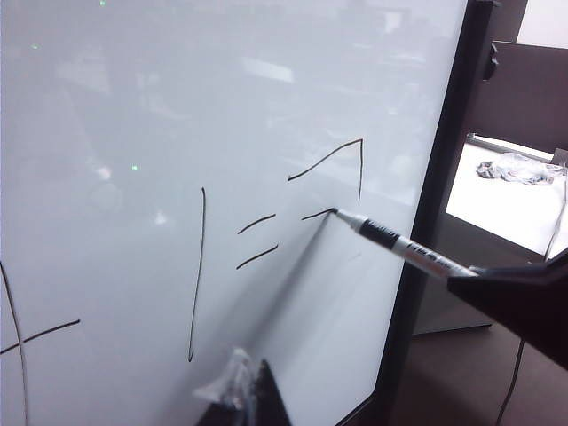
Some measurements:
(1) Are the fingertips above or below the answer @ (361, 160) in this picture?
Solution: The fingertips appear below the answer @ (361, 160) in the picture.
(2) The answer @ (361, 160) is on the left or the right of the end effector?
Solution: For the answer @ (361, 160), it's right.
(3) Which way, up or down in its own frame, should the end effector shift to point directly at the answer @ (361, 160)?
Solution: Shift down.
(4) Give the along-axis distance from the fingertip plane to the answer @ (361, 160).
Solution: The answer @ (361, 160) is 9.8 in ahead.
